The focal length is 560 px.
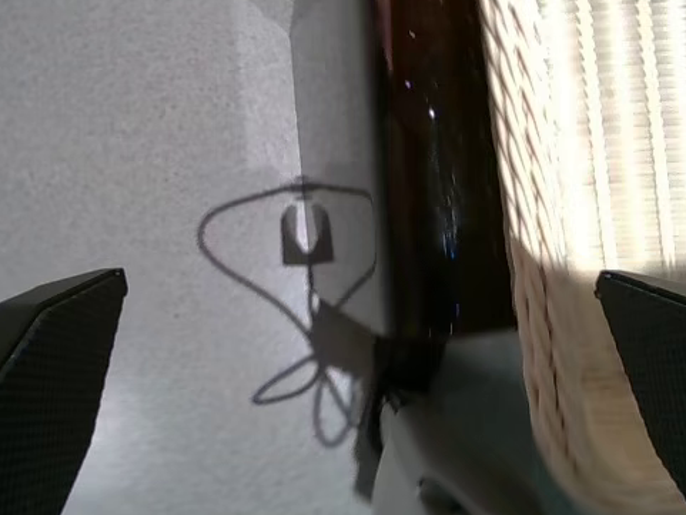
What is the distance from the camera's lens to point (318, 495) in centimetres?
60.9

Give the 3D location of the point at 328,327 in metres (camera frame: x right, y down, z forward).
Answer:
(-0.016, 0.074, 0.604)

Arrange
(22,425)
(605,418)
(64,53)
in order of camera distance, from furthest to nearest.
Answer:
(64,53) > (605,418) > (22,425)

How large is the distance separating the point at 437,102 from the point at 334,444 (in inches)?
18.33

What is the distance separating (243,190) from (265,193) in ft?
0.081

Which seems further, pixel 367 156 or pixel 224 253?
pixel 224 253

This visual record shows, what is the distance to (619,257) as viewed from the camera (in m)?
0.243

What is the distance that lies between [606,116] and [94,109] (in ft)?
1.710

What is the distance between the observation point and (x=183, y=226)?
591 mm

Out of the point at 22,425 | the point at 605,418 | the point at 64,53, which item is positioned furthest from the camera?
the point at 64,53

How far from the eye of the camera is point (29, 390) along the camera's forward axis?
7.5 centimetres

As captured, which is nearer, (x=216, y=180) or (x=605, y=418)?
(x=605, y=418)

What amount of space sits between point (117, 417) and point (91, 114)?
33.4 centimetres

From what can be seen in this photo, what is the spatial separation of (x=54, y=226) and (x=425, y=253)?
1.638 ft

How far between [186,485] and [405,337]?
46.4 cm

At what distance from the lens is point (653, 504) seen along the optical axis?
183 mm

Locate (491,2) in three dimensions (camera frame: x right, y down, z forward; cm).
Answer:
(4.7, -8.2, 17.9)

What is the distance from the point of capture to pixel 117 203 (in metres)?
0.587

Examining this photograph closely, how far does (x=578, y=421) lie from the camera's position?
0.614 ft

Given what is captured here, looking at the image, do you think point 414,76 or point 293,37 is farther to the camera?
point 293,37

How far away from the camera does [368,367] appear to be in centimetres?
60.6

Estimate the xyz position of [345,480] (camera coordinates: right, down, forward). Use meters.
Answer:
(0.002, 0.239, 0.609)

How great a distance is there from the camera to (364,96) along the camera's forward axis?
0.256m
